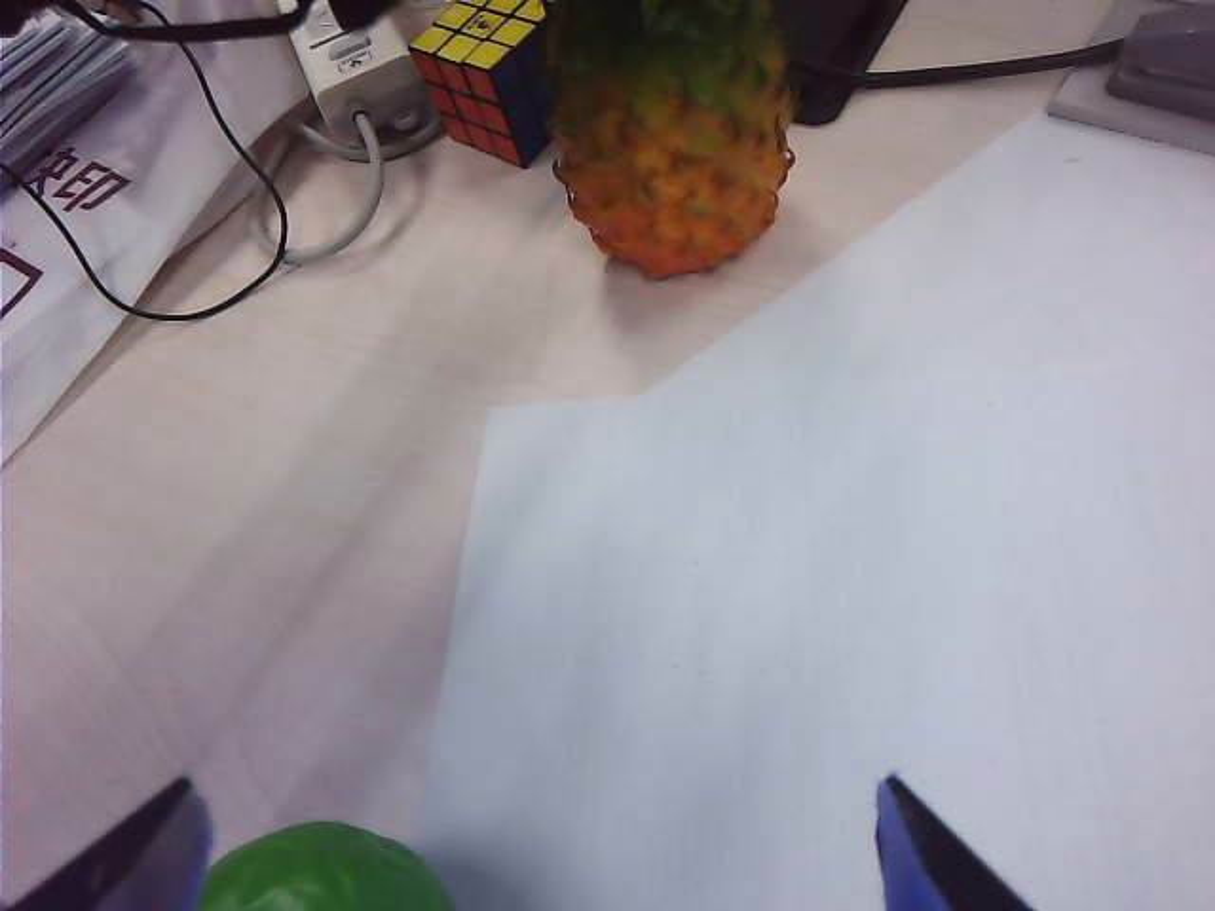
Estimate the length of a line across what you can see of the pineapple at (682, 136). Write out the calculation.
Real span ≈ 9.0 cm
Edge pixels: (557, 140), (785, 134)
Apparent span = sqrt((785 - 557)^2 + (140 - 134)^2) = 228 px
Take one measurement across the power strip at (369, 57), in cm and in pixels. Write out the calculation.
Real span ≈ 5.5 cm
Edge pixels: (308, 85), (403, 43)
Apparent span = sqrt((403 - 308)^2 + (85 - 43)^2) = 104 px
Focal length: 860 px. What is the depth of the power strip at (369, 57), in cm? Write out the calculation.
Depth = focal length * real span / apparent span = 860 * 5.5 / 104 = 45.5 cm
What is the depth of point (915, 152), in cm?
40.1
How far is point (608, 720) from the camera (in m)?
0.297
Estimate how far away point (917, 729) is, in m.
0.274
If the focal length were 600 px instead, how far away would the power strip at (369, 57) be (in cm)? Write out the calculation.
Depth = focal length * real span / apparent span = 600 * 5.5 / 104 = 31.7 cm
